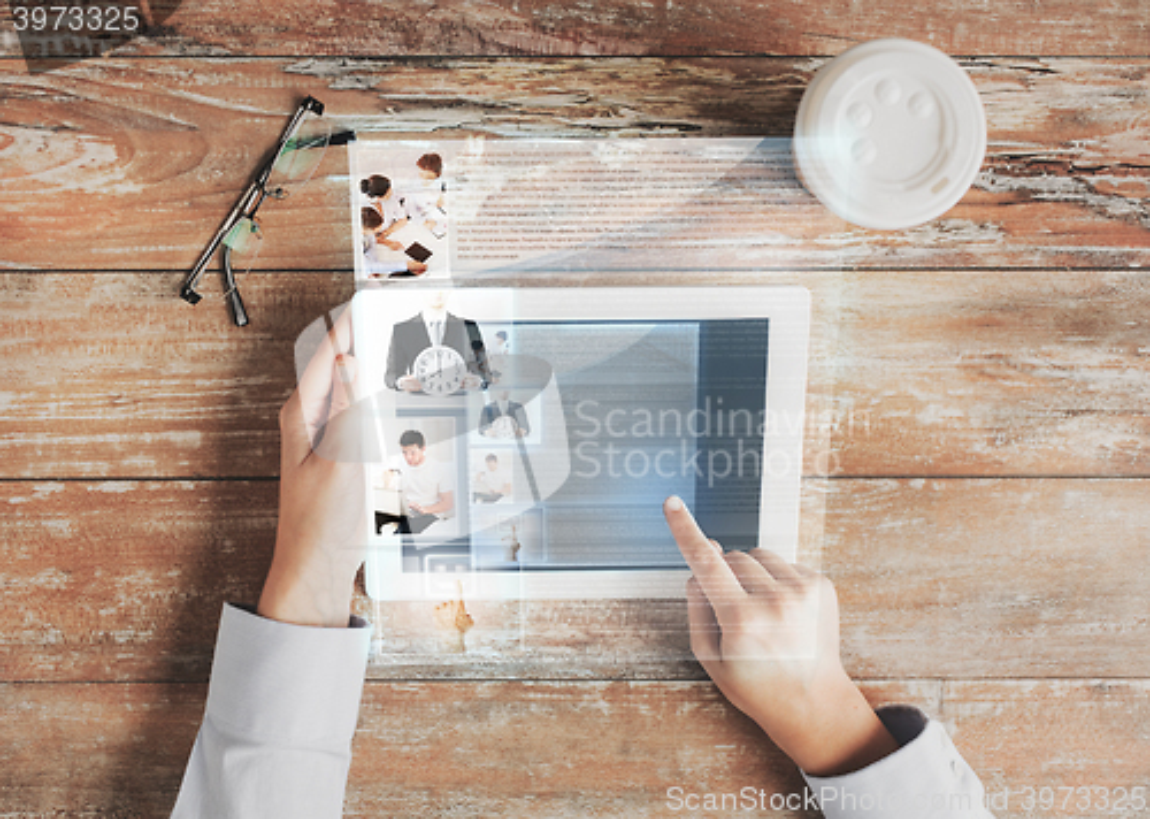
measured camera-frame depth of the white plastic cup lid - 37.0 cm
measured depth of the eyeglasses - 40.3 cm
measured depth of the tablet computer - 41.0 cm
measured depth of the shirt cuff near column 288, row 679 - 39.9 cm
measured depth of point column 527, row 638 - 42.7 cm
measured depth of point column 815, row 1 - 39.6 cm
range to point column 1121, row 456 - 42.3 cm
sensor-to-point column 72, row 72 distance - 40.2 cm
